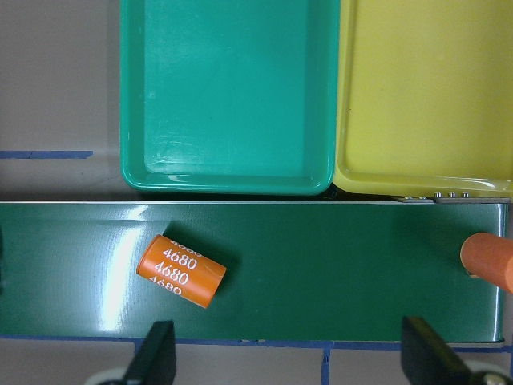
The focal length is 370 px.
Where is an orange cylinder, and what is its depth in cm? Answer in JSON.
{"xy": [173, 266], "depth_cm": 37.6}
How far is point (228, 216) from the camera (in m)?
0.40
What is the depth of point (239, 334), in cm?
40.5
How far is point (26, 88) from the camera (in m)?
0.46
